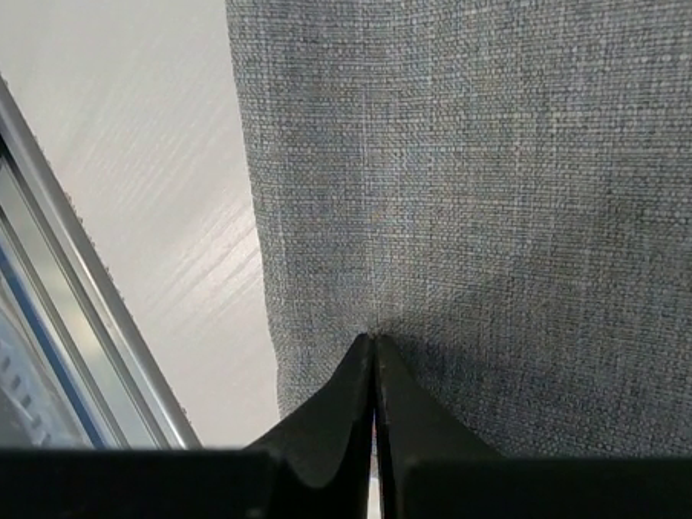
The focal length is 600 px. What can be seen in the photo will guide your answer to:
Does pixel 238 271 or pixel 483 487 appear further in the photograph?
pixel 238 271

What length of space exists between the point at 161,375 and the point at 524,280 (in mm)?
152

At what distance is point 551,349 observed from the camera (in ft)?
0.408

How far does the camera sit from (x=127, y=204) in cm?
21.1

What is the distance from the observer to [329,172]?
0.143 m

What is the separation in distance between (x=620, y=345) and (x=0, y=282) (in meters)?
0.274

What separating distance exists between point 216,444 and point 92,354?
76mm

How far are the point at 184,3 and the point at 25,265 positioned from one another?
0.523 feet

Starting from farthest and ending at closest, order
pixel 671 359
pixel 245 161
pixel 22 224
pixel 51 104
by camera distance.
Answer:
pixel 22 224, pixel 51 104, pixel 245 161, pixel 671 359

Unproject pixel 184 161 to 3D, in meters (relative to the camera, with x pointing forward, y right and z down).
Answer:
(0.185, -0.049, -0.030)

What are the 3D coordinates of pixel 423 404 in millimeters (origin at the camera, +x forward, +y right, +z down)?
(97, 13, 24)

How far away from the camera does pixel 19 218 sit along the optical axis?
0.265m

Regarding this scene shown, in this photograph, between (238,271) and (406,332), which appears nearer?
(406,332)

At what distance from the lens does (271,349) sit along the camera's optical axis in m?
0.181

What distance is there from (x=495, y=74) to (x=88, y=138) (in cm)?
15.6

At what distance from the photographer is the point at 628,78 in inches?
3.96

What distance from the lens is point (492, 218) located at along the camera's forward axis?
0.123m

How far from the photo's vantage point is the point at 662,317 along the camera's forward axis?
0.109 metres

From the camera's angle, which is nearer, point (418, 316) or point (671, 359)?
point (671, 359)

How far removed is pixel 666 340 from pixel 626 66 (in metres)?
0.051

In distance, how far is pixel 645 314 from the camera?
0.362ft

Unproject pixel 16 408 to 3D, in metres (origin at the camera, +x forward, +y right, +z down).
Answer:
(0.318, -0.171, 0.077)

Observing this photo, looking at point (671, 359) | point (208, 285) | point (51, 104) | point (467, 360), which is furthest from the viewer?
point (51, 104)
